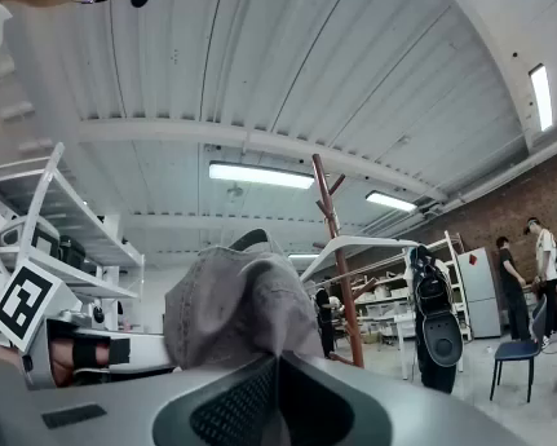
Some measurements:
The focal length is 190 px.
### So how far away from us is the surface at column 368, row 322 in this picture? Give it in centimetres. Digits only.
408.8

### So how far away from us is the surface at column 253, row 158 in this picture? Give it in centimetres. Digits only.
241.4

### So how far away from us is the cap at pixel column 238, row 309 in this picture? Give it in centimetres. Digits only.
11.7

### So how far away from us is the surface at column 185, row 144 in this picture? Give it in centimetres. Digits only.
205.3

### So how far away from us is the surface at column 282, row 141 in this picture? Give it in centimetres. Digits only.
210.2

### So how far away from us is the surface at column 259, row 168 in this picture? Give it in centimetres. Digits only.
208.0

